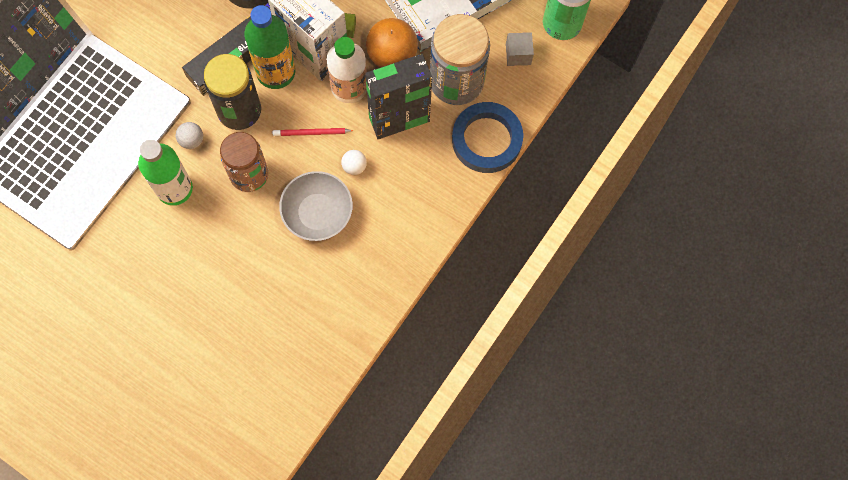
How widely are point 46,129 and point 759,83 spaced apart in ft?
5.332

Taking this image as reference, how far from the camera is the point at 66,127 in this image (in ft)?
5.701

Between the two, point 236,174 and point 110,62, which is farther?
point 110,62

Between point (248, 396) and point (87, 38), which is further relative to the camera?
point (87, 38)

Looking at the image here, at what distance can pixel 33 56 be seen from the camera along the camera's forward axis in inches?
67.10

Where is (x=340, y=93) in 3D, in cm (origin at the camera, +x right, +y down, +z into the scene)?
(-13.2, -23.2, 173.9)

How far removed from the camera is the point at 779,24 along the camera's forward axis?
102.87 inches

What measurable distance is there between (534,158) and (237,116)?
38.34 inches

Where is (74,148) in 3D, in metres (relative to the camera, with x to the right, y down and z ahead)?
(-0.550, -0.144, 1.728)

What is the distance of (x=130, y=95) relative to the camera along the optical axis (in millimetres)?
1754

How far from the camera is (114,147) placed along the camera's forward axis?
5.675ft

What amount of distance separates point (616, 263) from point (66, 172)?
4.050 feet

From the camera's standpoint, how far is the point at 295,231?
1684 millimetres

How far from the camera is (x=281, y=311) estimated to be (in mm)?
1673

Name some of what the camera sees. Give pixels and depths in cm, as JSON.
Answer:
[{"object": "laptop", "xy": [71, 118], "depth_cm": 174.2}, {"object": "box", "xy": [311, 30], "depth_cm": 164.1}]

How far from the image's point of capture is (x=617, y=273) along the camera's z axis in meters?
2.434

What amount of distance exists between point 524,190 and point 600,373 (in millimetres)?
444
